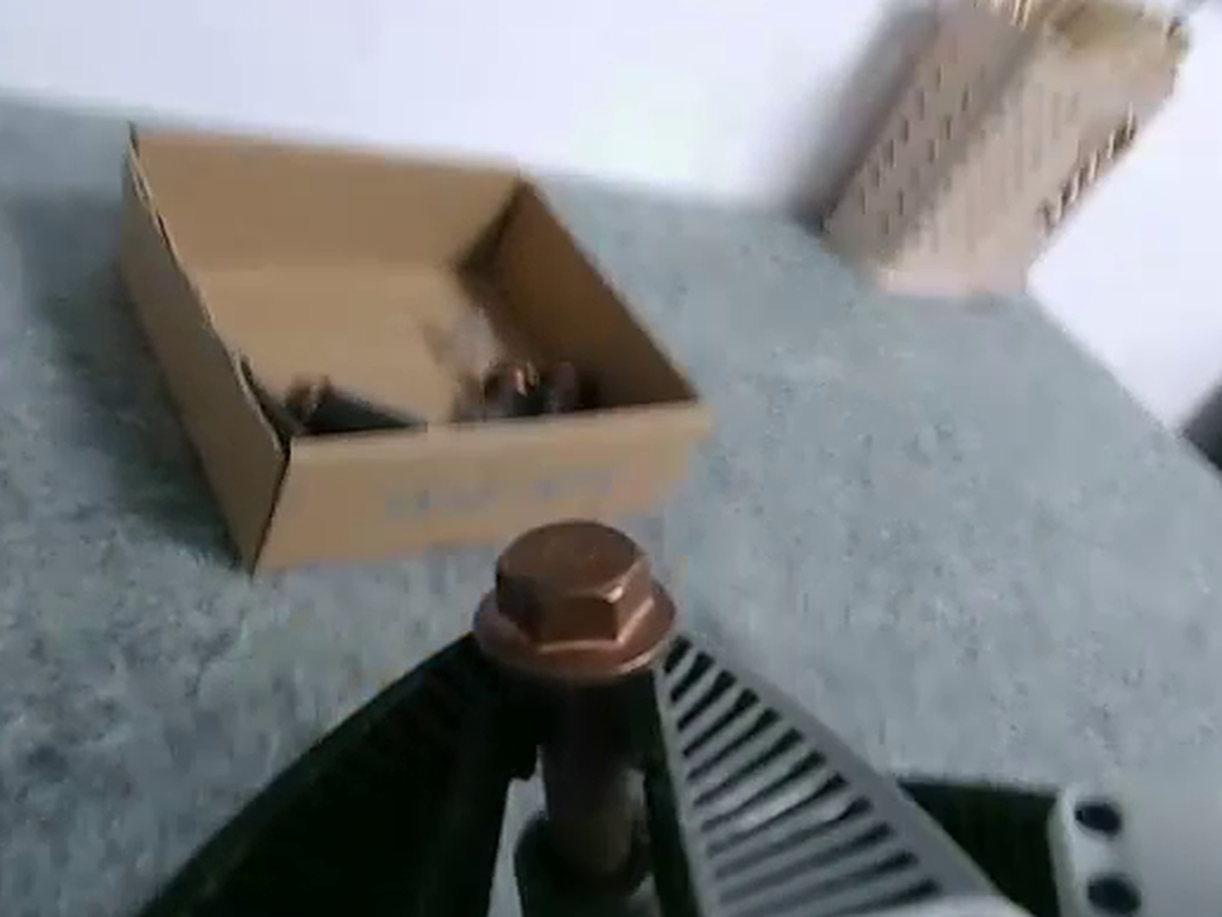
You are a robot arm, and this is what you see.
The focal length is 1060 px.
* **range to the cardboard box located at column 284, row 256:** 39 centimetres
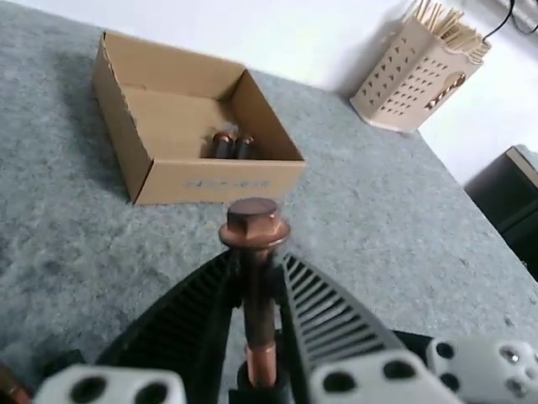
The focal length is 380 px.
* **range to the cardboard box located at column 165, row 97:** 39 centimetres
